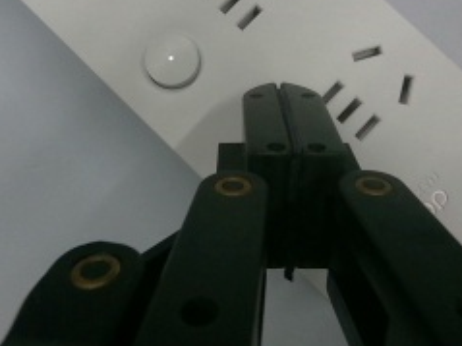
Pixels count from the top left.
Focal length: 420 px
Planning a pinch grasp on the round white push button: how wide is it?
Roughly 0.6 inches.
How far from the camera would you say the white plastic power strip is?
Roughly 4.3 inches.
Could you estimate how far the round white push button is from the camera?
Roughly 4.2 inches.
